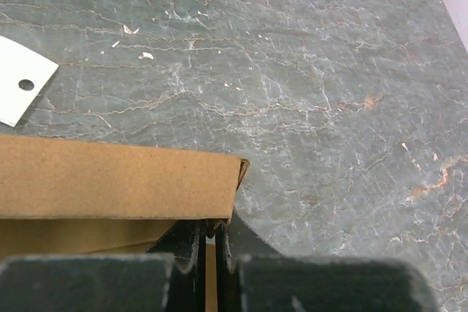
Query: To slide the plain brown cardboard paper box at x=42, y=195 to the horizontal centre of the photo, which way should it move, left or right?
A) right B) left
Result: A)
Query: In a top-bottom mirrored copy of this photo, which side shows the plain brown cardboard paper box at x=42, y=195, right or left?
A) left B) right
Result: A)
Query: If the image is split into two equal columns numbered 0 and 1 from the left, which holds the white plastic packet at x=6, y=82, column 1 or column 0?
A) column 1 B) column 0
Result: B)
